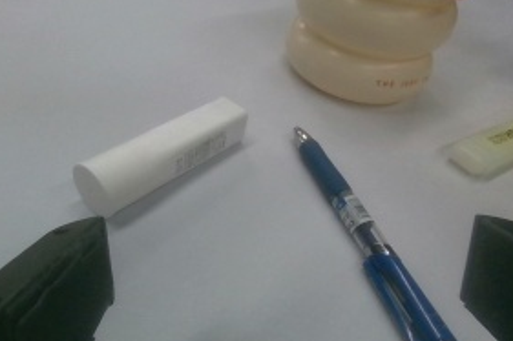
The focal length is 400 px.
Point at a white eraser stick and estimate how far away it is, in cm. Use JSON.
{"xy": [117, 175], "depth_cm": 15.9}
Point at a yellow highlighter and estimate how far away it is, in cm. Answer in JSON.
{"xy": [486, 154], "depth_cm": 22.4}
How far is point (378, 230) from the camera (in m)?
0.175
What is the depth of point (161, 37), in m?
0.289
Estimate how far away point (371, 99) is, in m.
0.253
